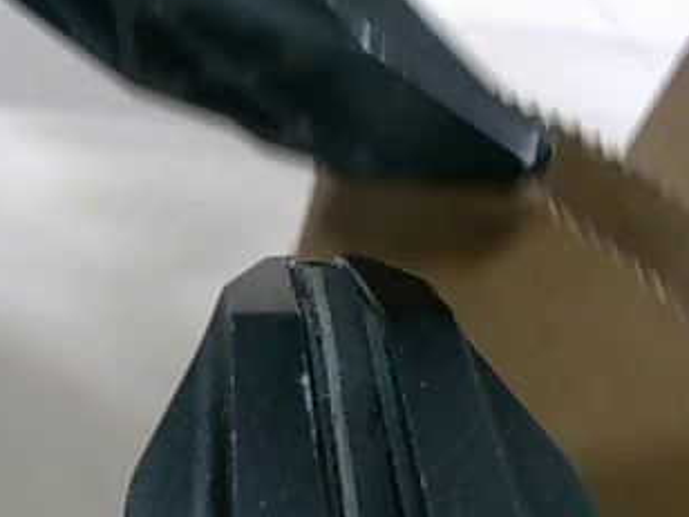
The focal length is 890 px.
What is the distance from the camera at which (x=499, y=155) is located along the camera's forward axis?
8.2 centimetres

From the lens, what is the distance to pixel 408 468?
0.063m

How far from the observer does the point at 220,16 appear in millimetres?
86

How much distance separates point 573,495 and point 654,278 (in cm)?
3.0

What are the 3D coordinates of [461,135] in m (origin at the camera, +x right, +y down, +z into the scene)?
(0.011, -0.011, 0.083)

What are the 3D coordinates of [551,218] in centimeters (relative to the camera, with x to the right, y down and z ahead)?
(2.1, -0.4, 9.2)

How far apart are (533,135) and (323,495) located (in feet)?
0.136

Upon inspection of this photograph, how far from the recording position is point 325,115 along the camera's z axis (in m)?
0.091

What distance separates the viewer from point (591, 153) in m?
0.105

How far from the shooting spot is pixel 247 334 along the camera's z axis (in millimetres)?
72

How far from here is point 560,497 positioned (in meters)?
0.067

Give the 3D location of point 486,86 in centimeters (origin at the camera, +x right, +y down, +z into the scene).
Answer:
(1.3, -1.7, 8.6)

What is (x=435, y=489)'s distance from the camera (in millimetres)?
61

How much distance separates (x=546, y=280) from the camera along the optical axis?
0.092 metres
